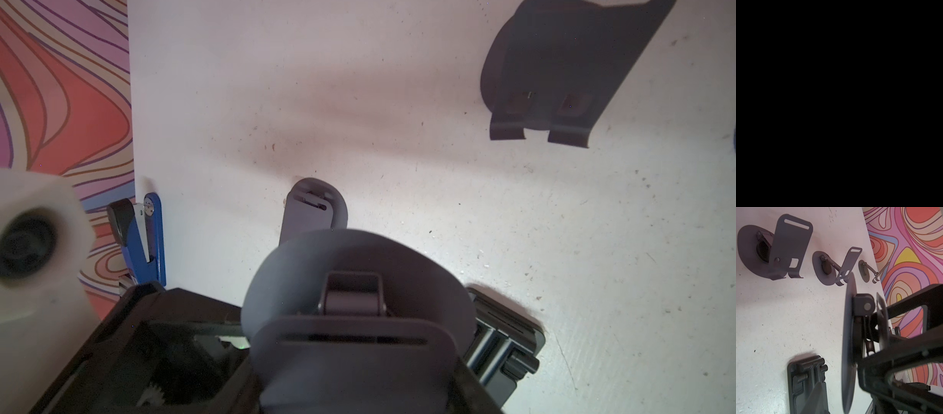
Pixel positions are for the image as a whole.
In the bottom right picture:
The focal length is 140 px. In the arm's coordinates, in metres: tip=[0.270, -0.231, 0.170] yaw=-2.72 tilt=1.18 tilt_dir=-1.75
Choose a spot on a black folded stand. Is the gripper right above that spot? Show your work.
Black folded stand: at (807, 387)
Spot straight below the gripper: (843, 389)
Gap right in the picture ≈ 0.092 m (measured parallel to the ground, though from here the point appears left of the landing spot)
Gap up in the picture ≈ -0.010 m
Picture right, in the arm's axes = (cos(yaw), sin(yaw)) = (cos(-2.72), sin(-2.72)) = (-0.912, -0.409)
Picture up, in the arm's axes = (-sin(yaw), cos(yaw)) = (0.409, -0.912)
Move = gap right × picture right + gap up × picture up = 0.092 × (-0.912, -0.409) + (-0.010) × (0.409, -0.912) = (-0.088, -0.029) m
New position = tip + move = (0.270, -0.231) + (-0.088, -0.029) = (0.182, -0.260) m
Distance to move = √((-0.088)² + (-0.029)²) = 0.093 m
Lined up (within 0.02 m)? 0.093 ≥ 0.02, so no
